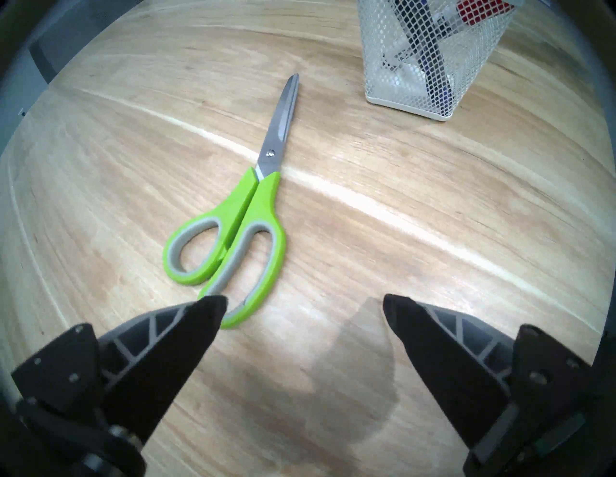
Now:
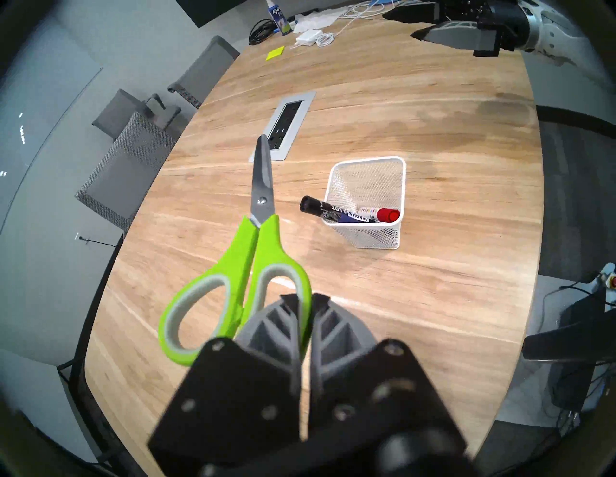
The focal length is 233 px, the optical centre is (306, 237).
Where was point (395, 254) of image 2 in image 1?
[440, 130]
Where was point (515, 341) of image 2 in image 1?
[597, 329]
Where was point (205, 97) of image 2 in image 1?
out of view
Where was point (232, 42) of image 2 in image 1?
out of view
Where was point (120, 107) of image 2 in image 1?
out of view
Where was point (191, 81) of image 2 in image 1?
out of view
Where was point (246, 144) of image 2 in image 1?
out of view
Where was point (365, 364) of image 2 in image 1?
on the gripper
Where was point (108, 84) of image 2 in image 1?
out of view
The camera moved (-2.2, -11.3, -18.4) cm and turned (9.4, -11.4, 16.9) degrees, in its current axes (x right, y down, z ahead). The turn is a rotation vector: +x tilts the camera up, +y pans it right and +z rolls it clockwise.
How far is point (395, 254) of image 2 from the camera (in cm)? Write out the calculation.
Match in image 1: (440, 130)
Lens distortion: too large to triangulate
Estimated depth ≈ 34.2 cm
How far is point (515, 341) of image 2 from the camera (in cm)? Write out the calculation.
Match in image 1: (597, 329)
Lens distortion: too large to triangulate
Estimated depth ≈ 23.2 cm
